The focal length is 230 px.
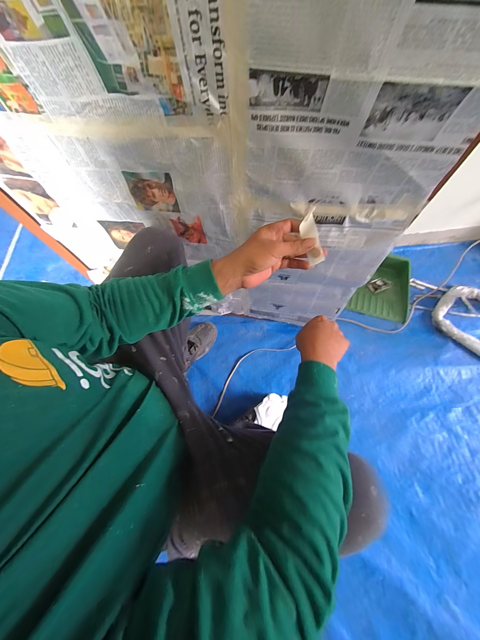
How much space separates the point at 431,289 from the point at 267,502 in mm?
1084

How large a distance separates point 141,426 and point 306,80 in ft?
1.530

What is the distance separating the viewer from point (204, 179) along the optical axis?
0.387m

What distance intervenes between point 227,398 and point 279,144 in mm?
736

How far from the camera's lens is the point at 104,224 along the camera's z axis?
1.751ft

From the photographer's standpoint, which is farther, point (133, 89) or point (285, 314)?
point (285, 314)

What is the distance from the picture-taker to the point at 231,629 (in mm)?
154

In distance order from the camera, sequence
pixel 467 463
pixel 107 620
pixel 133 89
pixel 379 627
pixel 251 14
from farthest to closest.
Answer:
pixel 467 463 > pixel 379 627 > pixel 133 89 > pixel 251 14 > pixel 107 620

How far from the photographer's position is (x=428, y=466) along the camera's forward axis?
716 millimetres

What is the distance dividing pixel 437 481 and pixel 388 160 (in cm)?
92.1

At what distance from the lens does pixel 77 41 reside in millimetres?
258

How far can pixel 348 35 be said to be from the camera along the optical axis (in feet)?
0.734

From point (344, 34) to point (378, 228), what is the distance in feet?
0.940

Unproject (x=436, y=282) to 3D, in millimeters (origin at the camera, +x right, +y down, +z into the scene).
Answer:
(836, -161, 958)

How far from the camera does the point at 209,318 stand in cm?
94.4

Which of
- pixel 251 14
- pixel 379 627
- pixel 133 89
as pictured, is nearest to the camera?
pixel 251 14

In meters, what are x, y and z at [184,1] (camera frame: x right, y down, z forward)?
(-0.053, -0.309, 0.218)

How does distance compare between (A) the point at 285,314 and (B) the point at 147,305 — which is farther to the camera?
(A) the point at 285,314

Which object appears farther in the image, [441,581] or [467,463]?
[467,463]

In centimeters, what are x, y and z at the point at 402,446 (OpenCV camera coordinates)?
(53.2, 41.2, 73.7)

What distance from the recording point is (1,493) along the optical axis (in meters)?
0.151

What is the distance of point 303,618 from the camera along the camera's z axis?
0.181 m

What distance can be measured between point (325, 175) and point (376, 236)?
6.86 inches
